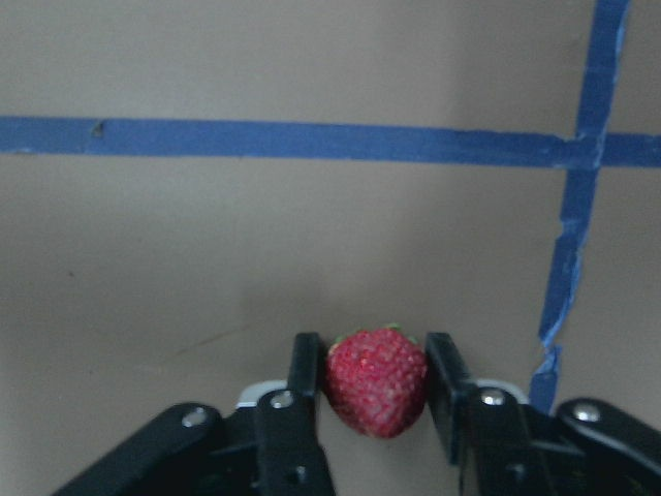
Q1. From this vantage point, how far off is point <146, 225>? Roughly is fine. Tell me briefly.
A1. 5 inches from the camera.

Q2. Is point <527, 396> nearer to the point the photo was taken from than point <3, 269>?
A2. No

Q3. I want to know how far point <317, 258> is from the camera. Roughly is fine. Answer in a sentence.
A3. That's 6 inches.

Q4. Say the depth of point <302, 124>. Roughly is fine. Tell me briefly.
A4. Estimated at 5 inches.

